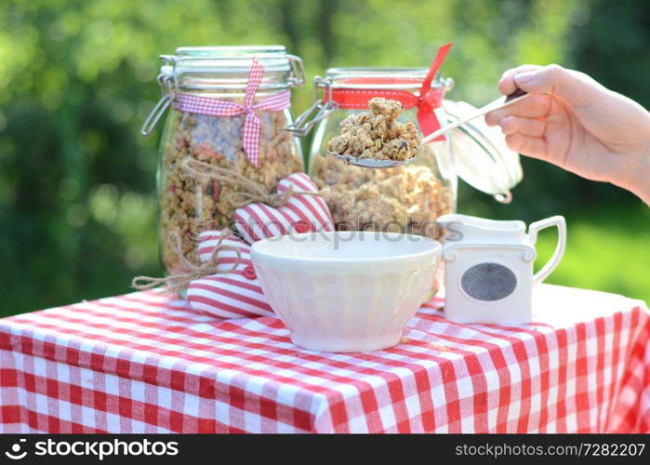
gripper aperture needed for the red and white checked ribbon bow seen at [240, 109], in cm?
9.6 cm

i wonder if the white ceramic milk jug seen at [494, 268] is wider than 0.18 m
no

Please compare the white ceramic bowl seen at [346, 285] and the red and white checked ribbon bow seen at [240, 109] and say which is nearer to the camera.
the white ceramic bowl

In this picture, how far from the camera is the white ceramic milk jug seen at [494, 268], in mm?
1037 mm

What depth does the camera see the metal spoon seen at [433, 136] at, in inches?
41.1 in

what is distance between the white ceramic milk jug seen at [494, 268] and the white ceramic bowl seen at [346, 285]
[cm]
16.3 cm

